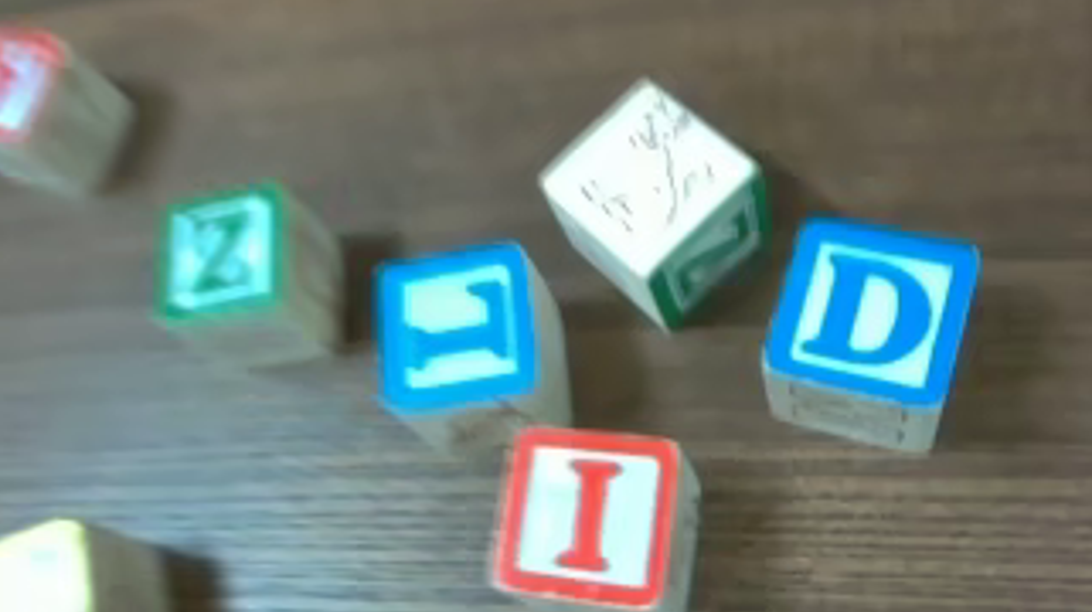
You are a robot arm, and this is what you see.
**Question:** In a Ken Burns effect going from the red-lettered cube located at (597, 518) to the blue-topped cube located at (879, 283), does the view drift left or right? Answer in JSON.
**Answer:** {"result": "right"}

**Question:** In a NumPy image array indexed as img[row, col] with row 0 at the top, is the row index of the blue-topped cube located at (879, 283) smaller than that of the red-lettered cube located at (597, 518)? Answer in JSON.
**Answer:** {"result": "yes"}

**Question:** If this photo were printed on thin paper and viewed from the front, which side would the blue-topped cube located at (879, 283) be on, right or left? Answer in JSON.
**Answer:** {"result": "right"}

